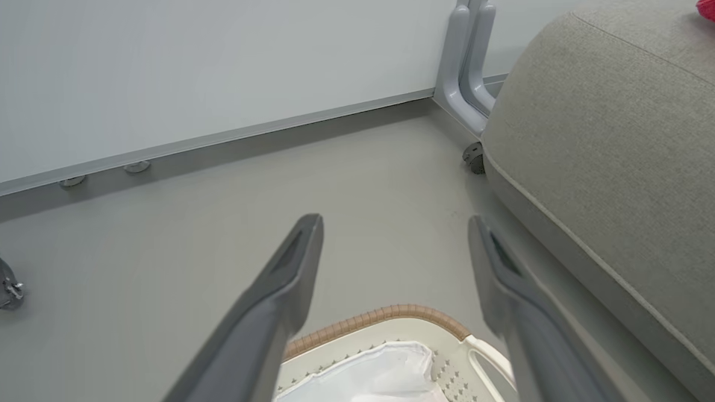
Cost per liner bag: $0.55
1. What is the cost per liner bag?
$0.55
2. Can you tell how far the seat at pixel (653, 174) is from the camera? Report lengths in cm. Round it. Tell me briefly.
Depth: 34cm.
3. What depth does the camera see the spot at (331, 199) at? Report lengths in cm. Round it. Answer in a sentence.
The camera is 62cm from the spot at (331, 199).
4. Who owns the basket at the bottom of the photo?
Can't tell from the photo.
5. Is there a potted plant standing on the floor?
No, there is no potted plant on the floor.
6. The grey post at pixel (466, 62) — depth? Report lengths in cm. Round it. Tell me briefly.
Maybe 74cm.
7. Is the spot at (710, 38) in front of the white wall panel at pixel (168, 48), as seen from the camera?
Yes
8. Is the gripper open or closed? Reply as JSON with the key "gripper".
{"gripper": "open"}
